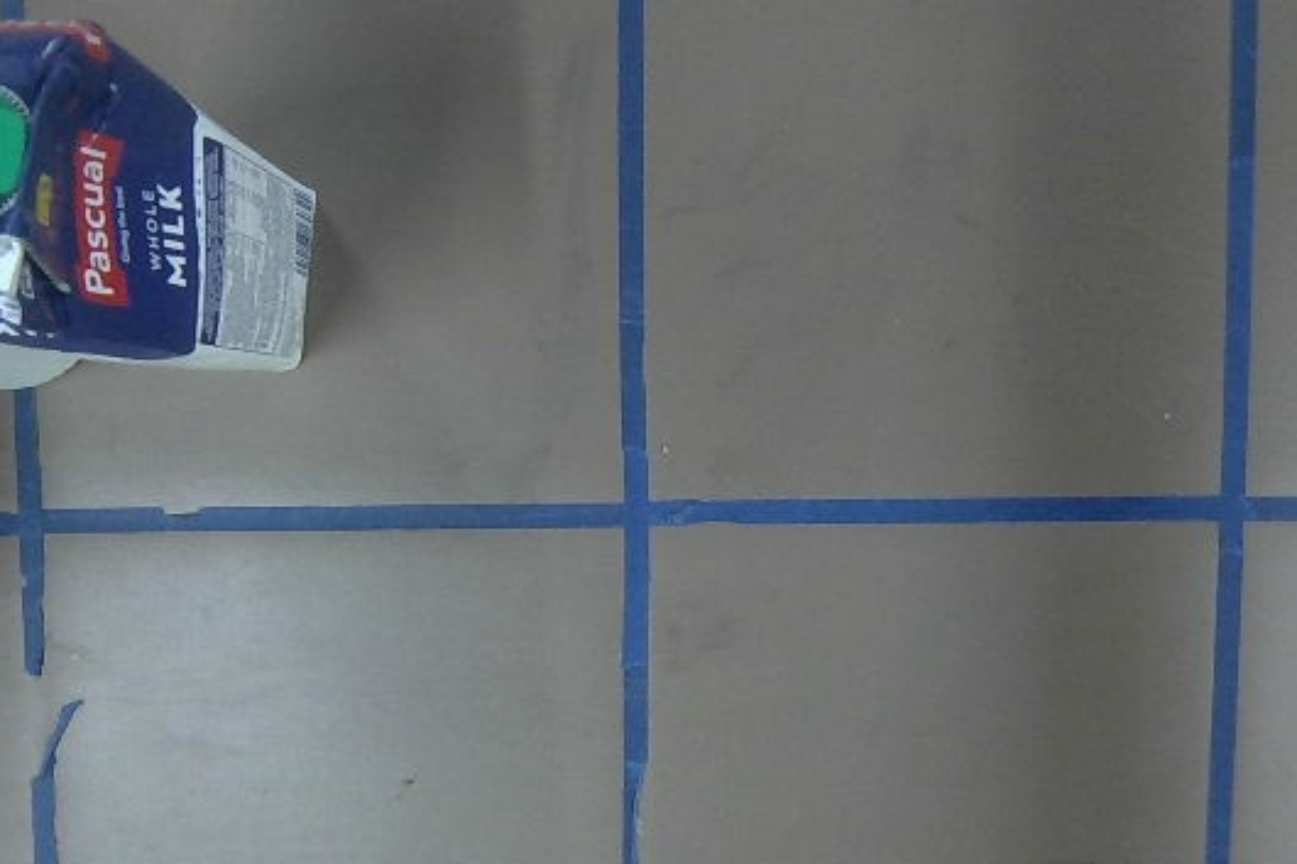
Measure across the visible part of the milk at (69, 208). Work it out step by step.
Real size: about 8.0 cm
Edges: (54, 349), (89, 23)
Size in the image = sqrt((89 - 54)^2 + (349 - 23)^2) = 328 px
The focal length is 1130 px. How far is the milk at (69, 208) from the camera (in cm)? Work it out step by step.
Depth = focal length * real size / size in the image = 1130 * 8.0 / 328 = 27.6 cm
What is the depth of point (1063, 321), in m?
0.448
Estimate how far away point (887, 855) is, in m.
0.466
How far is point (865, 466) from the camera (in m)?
0.453
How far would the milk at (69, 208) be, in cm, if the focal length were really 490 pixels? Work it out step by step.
Depth = focal length * real size / size in the image = 490 * 8.0 / 328 = 12.0 cm
